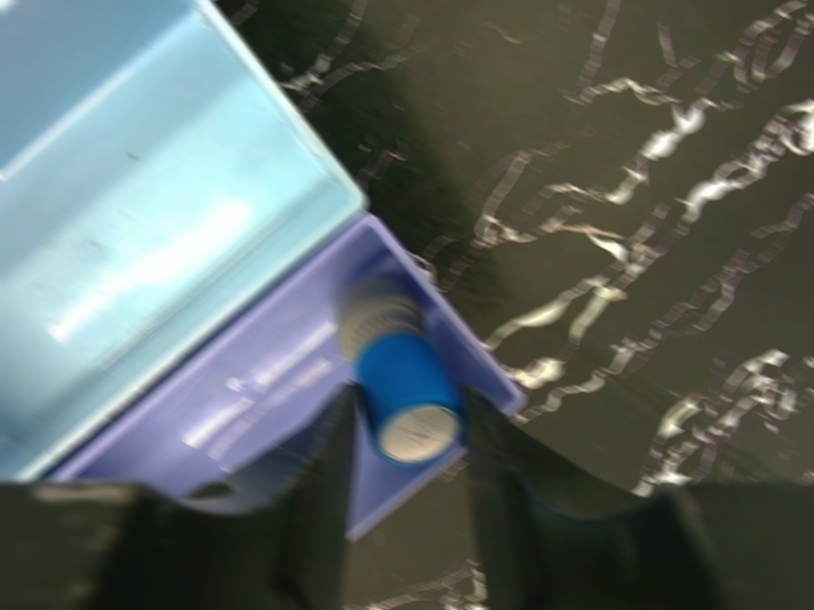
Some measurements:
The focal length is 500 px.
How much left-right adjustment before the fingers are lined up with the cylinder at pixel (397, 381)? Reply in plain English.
The arm's lateral step to align the jaws with the cylinder at pixel (397, 381) is 0.002 metres to the left.
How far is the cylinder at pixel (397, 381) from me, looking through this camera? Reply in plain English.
The camera is separated from the cylinder at pixel (397, 381) by 0.127 metres.
